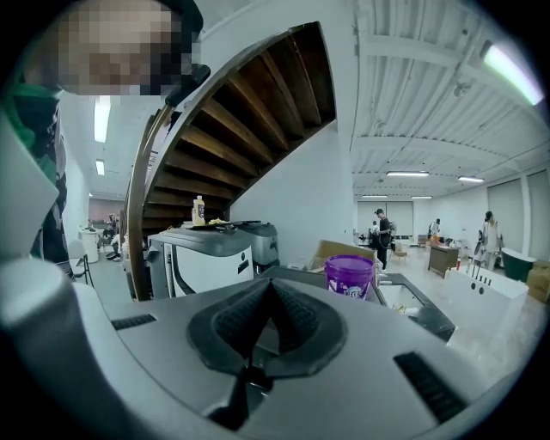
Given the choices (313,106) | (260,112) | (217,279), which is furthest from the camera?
(313,106)

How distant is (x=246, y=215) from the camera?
199.5 centimetres

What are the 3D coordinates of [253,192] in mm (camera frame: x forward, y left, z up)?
(1943, 331, 372)

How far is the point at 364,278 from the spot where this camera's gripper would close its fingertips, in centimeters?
40.0

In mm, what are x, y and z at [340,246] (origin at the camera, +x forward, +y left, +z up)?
(1167, -641, -282)

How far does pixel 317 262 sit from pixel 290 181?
112.1 cm

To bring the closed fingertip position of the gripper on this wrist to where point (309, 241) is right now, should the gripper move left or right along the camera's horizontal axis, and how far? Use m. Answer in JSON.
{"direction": "right", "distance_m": 0.471}

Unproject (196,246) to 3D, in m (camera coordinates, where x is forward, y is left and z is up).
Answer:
(0.595, 0.399, -0.148)

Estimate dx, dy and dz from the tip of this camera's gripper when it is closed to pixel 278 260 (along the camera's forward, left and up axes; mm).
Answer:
(1446, -47, -485)

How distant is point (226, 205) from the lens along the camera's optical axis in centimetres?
212.7

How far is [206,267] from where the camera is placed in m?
0.59

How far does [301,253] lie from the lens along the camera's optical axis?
1706 mm

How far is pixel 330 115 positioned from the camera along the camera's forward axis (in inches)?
56.97

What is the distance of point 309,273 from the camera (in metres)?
0.69

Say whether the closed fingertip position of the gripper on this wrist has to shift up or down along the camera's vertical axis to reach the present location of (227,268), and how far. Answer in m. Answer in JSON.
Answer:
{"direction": "down", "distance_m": 0.226}

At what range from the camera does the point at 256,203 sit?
1925mm

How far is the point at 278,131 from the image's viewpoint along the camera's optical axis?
1.33 metres

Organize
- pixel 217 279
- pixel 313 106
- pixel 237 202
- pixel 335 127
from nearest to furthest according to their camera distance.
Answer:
pixel 217 279
pixel 313 106
pixel 335 127
pixel 237 202

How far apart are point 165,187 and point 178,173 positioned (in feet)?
0.70

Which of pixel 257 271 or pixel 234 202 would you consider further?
pixel 234 202

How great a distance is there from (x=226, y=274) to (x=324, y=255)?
945mm

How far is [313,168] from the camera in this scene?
163.4 centimetres

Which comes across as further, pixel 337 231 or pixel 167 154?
pixel 337 231

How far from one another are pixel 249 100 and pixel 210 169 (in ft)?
2.83

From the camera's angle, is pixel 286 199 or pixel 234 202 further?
pixel 234 202

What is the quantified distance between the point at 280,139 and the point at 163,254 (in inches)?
62.34

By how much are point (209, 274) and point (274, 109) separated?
4.955 feet
